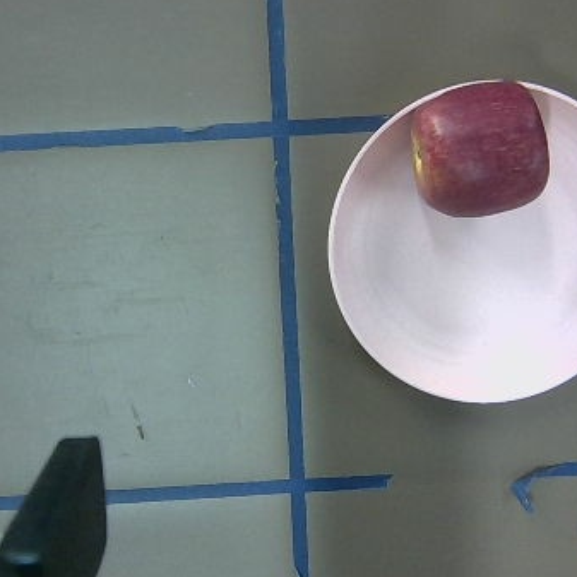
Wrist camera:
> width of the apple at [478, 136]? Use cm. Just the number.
7.0
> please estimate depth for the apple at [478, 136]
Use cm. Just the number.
42.5
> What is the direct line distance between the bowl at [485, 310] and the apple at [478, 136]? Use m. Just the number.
0.136
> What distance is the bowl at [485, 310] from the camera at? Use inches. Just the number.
20.3
